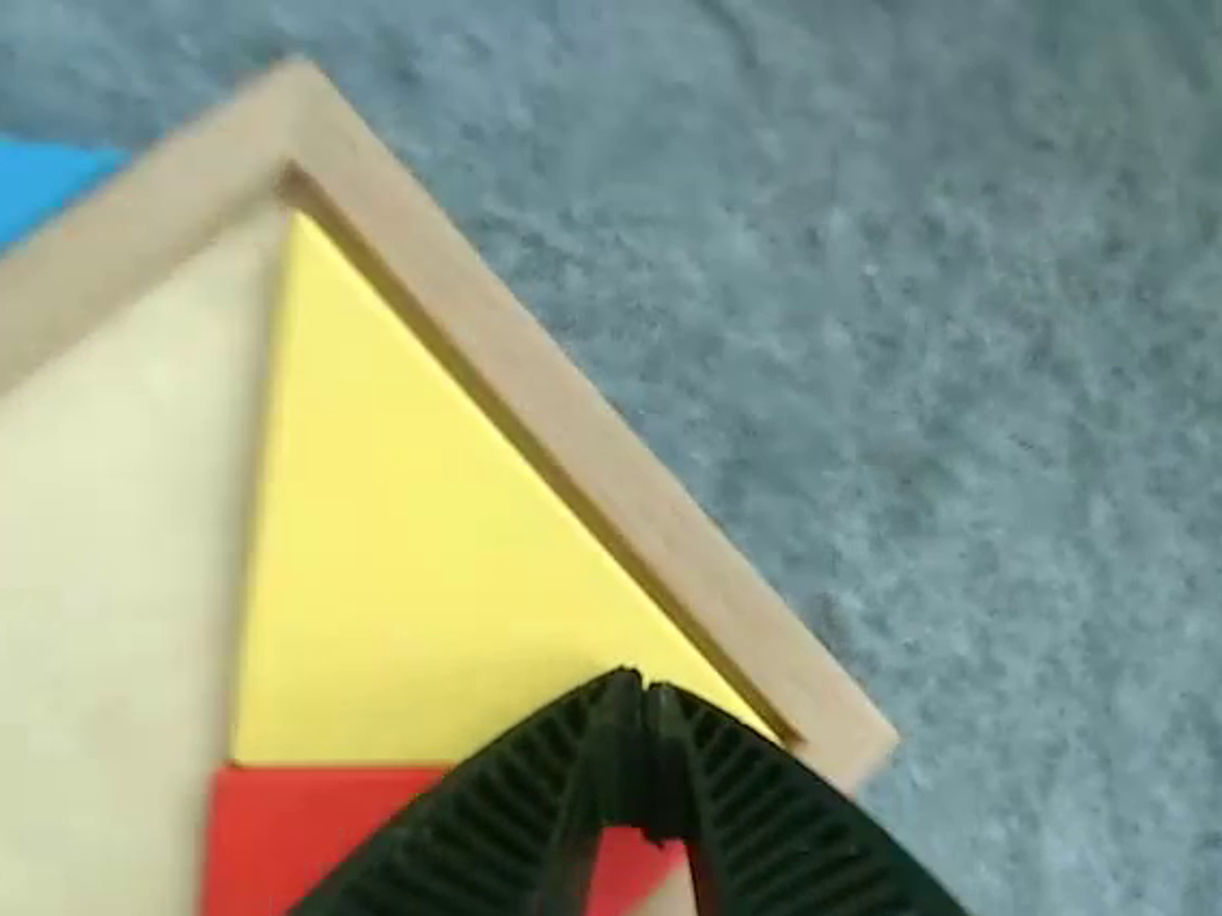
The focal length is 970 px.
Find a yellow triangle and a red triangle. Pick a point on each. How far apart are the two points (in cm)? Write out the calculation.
Yellow triangle: at (432, 593), depth ≈ 12.1 cm
Red triangle: at (283, 824), depth ≈ 11.7 cm
Gap in the image plane ≈ 3.2 cm
Depth gap = 12.1 - 11.7 = 0.4 cm
Distance = √(gap in the image plane² + depth gap²) = √(3.2² + 0.4²) = 3.2 cm
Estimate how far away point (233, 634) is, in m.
0.123
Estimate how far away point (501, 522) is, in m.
0.123
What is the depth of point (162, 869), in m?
0.121
